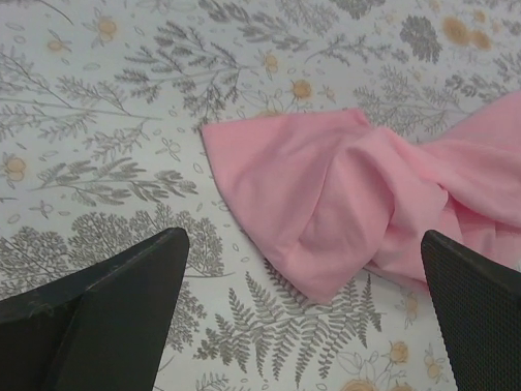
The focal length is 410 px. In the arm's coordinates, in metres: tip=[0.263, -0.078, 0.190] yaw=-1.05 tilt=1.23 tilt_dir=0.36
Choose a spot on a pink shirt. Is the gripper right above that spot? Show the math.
Pink shirt: pixel (305, 280)
Going straight down, the gripper lands at: (206, 280)
Error right in the picture ≈ 0.070 m
Error up in the picture ≈ 0.001 m
Picture right, in the arm's axes = (cos(yaw), sin(yaw)) = (cos(-1.05), sin(-1.05)) = (0.498, -0.867)
Picture up, in the arm's axes = (-sin(yaw), cos(yaw)) = (0.867, 0.498)
Move = error right × picture right + error up × picture up = 0.070 × (0.498, -0.867) + 0.001 × (0.867, 0.498) = (0.036, -0.060) m
Goal = tip + move = (0.263, -0.078) + (0.036, -0.060) = (0.299, -0.138) m
Length of the move = √(0.036² + (-0.060)²) = 0.070 m
Lined up (within 0.02 m)? 0.070 ≥ 0.02, so no
